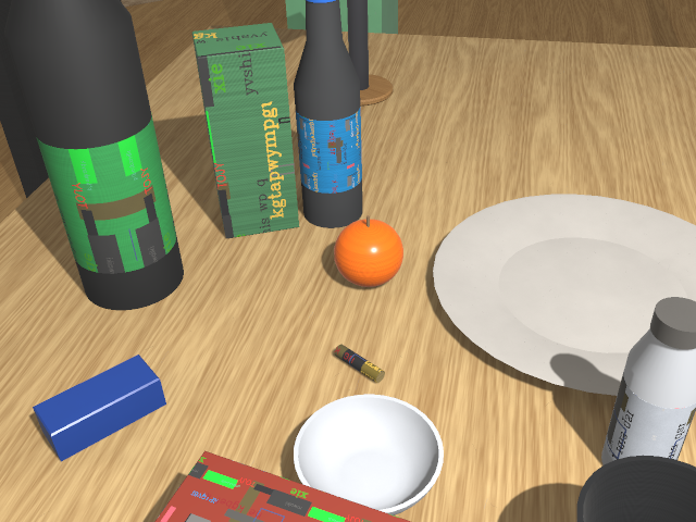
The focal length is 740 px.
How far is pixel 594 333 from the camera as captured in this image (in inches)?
23.14

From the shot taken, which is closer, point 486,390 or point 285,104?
point 486,390

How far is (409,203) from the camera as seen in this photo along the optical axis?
2.484 feet

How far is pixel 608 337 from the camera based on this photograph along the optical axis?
1.913 feet

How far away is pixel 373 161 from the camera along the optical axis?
83.0 centimetres

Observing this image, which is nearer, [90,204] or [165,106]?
[90,204]

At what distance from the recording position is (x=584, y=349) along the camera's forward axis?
1.881 ft

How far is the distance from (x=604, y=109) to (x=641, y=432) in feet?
1.878

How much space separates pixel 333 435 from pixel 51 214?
426 mm

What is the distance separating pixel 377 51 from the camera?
1.096 metres

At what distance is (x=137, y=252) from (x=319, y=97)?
0.669 feet

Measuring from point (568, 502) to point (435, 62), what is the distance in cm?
73.1

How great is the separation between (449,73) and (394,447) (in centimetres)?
65.8

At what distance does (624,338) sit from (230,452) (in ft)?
1.034

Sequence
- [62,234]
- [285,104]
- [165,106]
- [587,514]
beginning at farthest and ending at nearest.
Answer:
1. [165,106]
2. [62,234]
3. [285,104]
4. [587,514]

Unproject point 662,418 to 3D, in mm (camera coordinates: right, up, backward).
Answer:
(184, -92, -433)

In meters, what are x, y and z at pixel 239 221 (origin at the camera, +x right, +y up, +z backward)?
(-0.103, 0.038, -0.708)

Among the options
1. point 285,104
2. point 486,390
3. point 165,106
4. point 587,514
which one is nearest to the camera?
point 587,514

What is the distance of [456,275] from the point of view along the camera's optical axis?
63.7 centimetres

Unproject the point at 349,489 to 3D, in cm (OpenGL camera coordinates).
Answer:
(0.1, -14.7, -47.7)

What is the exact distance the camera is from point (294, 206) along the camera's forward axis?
2.338ft

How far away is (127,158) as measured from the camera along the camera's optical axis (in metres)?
0.561

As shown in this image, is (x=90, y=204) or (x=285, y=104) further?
(x=285, y=104)
